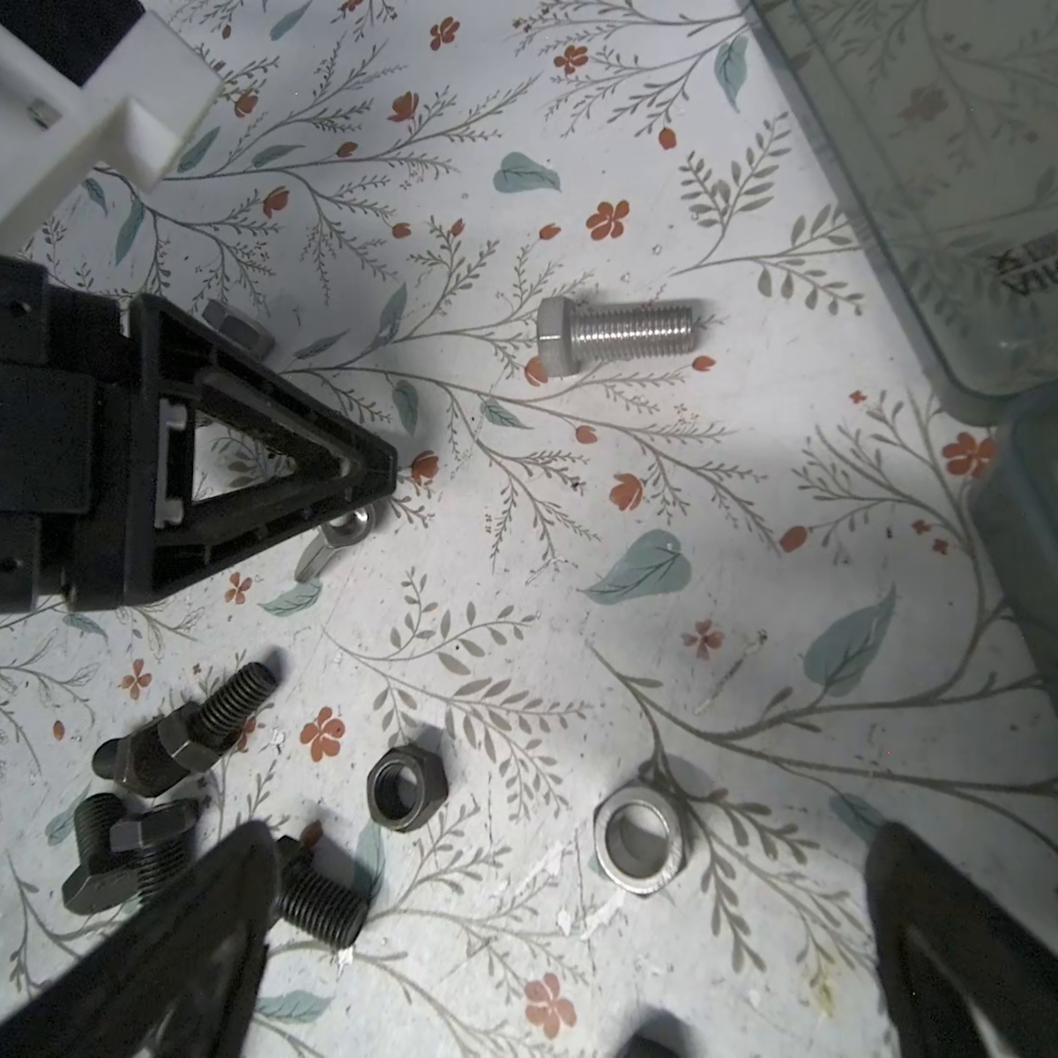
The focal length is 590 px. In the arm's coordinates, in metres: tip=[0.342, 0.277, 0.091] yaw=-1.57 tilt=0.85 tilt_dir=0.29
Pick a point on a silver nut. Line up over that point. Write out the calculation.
Silver nut: pixel (641, 845)
Spot straight below the gripper: (645, 808)
Offset right in the picture ≈ -0.002 m
Offset up in the picture ≈ -0.008 m
Picture right, in the arm's axes = (cos(yaw), sin(yaw)) = (cos(-1.57), sin(-1.57)) = (0.001, -1.000)
Picture up, in the arm's axes = (-sin(yaw), cos(yaw)) = (1.000, 0.001)
Move = offset right × picture right + offset up × picture up = -0.002 × (0.001, -1.000) + (-0.008) × (1.000, 0.001) = (-0.008, 0.002) m
New position = tip + move = (0.342, 0.277) + (-0.008, 0.002) = (0.334, 0.279) m
Length of the move = √((-0.008)² + 0.002²) = 0.008 m
Lined up before moving (within 0.02 m)? 0.008 < 0.02, so yes
